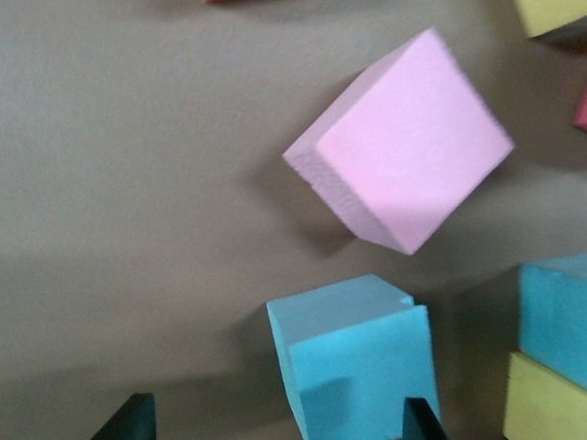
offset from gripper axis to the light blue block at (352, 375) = Right: 3.0 cm, then up: 1.2 cm.
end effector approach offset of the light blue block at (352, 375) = 1.4 cm.
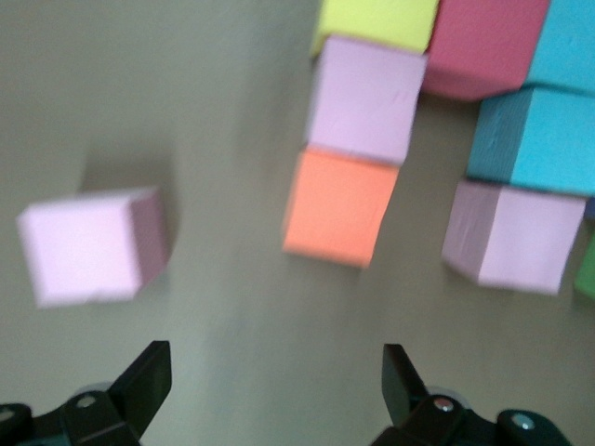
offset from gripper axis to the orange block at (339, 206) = Right: 3.5 cm, then up: 6.9 cm.
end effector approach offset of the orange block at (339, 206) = 7.1 cm.
